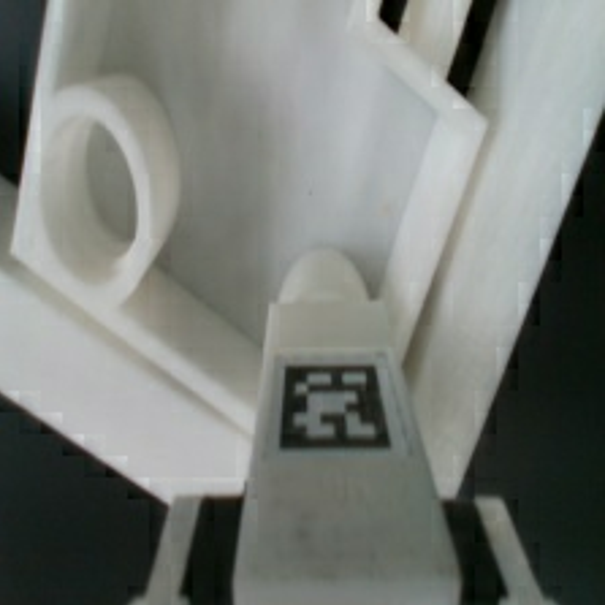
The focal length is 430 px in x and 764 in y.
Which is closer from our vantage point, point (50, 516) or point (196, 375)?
point (196, 375)

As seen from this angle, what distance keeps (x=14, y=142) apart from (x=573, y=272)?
18.1 cm

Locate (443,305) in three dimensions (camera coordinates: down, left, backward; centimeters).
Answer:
(0.0, -3.8, -11.6)

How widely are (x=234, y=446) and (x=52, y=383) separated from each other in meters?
0.051

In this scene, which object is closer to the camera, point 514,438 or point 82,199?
point 82,199

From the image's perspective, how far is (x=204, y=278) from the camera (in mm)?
143

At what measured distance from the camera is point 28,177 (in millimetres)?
110

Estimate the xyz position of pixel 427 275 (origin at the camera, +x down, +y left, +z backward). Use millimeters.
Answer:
(-4, -33, -114)

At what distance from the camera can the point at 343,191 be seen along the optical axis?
0.447ft

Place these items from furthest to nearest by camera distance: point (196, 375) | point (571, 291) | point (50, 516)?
1. point (50, 516)
2. point (571, 291)
3. point (196, 375)

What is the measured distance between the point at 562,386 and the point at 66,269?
159 mm

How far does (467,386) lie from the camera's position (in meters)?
0.119

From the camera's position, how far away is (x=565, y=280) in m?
0.142

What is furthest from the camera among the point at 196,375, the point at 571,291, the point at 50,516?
the point at 50,516

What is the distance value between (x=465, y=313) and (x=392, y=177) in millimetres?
35

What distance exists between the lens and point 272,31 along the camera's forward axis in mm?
127

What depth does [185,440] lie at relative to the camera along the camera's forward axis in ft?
0.405

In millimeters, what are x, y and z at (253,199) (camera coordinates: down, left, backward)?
(-19, 16, -137)

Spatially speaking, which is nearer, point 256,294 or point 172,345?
point 172,345

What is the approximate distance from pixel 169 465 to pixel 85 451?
5.3 cm

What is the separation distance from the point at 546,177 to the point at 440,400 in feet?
0.138

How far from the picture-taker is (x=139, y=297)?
12.7 centimetres

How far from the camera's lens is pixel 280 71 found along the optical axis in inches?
5.10
